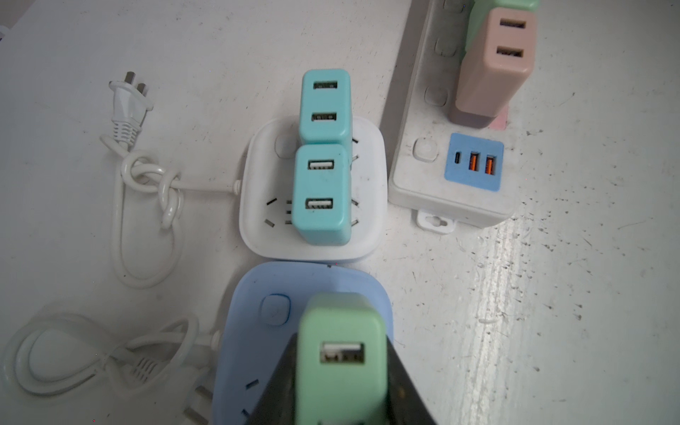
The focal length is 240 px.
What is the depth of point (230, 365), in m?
0.134
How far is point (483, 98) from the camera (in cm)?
13.7
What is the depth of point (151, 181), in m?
0.199
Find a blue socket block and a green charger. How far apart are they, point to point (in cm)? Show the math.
Blue socket block: pixel (475, 155), depth ≈ 15.9 cm
Green charger: pixel (341, 368), depth ≈ 6.9 cm
Difference in the image plane ≈ 11.8 cm
Depth difference = 15.9 − 6.9 = 9.0 cm
Total distance = √(difference in the image plane² + depth difference²) = √(11.8² + 9.0²) = 14.8 cm
